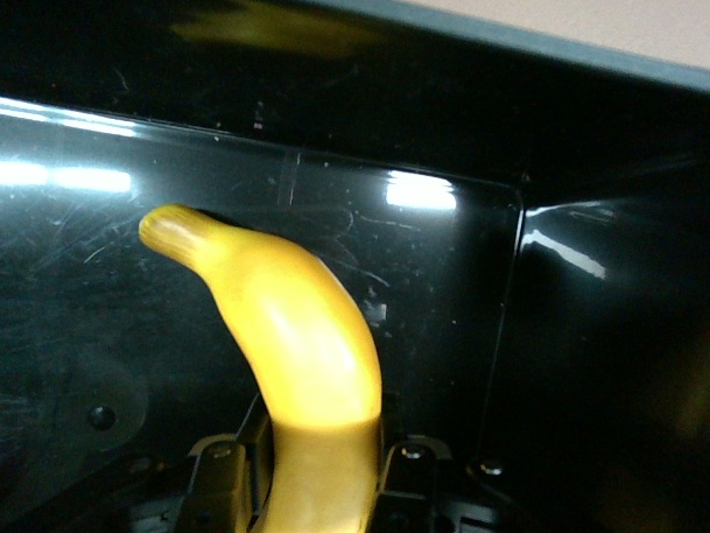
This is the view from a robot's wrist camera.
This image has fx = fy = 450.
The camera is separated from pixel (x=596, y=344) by 14 cm.
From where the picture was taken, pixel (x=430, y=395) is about 18 cm away.
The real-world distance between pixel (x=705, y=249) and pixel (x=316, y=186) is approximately 12 cm.
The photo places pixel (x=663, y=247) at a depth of 12 cm.
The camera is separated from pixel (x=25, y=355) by 16 cm.
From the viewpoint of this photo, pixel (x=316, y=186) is 17 cm away.
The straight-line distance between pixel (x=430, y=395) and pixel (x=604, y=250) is 9 cm.
